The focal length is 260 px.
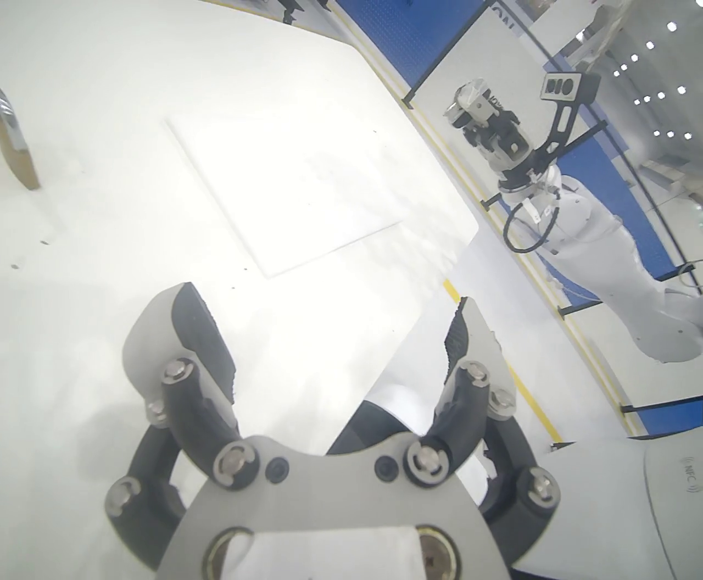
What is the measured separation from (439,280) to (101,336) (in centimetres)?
43.5

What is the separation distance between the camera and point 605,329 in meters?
2.68

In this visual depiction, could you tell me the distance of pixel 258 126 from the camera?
0.33 meters

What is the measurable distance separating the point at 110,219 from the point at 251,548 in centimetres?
24.4

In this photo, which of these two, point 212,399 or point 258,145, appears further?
point 258,145

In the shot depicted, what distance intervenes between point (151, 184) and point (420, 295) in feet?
1.15

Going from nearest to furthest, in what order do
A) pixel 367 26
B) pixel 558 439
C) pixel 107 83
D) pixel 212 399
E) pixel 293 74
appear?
pixel 212 399 → pixel 107 83 → pixel 293 74 → pixel 558 439 → pixel 367 26

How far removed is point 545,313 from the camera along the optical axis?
9.097 feet

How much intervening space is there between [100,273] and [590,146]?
10.869 feet

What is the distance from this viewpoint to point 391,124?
0.61 meters

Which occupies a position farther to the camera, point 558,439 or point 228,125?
point 558,439

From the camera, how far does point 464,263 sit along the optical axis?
7.030 ft

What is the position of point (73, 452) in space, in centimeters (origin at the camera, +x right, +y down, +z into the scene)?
(-15.7, 9.5, 13.9)

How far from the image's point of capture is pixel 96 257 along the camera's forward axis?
7.16 inches

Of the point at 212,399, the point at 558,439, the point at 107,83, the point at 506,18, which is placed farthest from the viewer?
the point at 506,18

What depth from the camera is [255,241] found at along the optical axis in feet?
0.86

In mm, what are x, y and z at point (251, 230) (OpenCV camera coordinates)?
(-92, -60, 266)

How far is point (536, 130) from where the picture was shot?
2.30 metres

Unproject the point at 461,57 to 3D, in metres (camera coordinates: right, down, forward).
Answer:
(1.134, -2.197, 2.342)

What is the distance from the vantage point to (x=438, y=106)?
264.8 centimetres

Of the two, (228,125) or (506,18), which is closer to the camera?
(228,125)

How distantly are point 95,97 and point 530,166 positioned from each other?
494 millimetres

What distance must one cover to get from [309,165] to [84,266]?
0.28m
